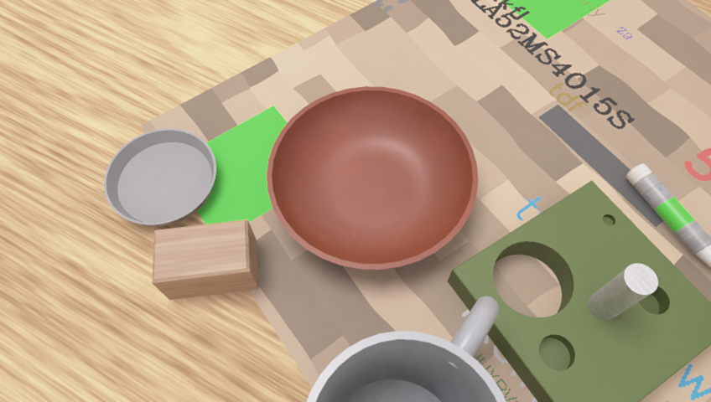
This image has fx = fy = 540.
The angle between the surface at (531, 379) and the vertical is 1°.
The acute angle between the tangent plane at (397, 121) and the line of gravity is 46°.
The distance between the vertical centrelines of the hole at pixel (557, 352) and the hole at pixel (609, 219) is 8 cm.
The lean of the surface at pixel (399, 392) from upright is 90°.
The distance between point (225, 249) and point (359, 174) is 10 cm.
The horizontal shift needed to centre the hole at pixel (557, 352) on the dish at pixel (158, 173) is 24 cm.
